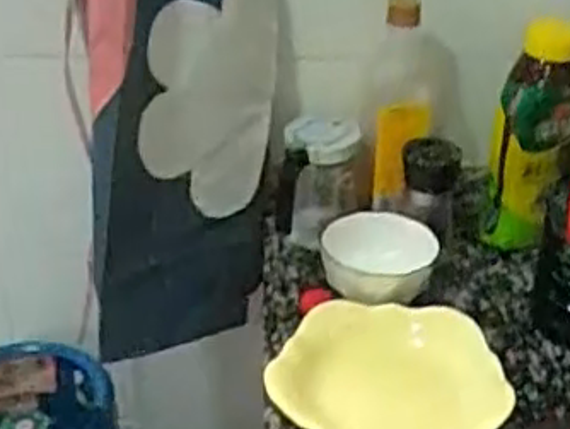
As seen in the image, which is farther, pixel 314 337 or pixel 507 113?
pixel 507 113

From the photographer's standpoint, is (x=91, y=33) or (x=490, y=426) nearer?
(x=490, y=426)

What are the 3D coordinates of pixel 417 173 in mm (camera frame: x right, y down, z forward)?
(146, -45, 1077)

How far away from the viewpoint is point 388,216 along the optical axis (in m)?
0.996

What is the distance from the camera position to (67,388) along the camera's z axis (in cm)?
111.7

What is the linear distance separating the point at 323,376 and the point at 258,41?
0.340 meters

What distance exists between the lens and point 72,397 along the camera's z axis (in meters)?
1.115

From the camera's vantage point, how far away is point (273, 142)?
1.033 meters

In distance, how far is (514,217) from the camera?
41.64 inches

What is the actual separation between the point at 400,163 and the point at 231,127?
19.7 centimetres

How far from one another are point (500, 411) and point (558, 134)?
11.47 inches

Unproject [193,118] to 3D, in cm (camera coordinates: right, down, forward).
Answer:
(-9.3, -9.8, 100.3)

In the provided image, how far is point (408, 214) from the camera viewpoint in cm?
99.9

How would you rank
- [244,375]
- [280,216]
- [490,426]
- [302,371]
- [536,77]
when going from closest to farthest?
[490,426] → [302,371] → [536,77] → [280,216] → [244,375]

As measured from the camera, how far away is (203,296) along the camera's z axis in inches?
45.10

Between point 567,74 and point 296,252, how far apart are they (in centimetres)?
33.8

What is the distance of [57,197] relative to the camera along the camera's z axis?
3.658ft

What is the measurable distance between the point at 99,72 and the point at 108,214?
163mm

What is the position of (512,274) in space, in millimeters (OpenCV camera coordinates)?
(241, 63, 1032)

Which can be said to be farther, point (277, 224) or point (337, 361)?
point (277, 224)

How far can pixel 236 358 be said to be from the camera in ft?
3.821

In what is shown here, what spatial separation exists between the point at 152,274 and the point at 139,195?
0.113 meters

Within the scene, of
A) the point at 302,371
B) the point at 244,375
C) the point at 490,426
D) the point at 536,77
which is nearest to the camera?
the point at 490,426
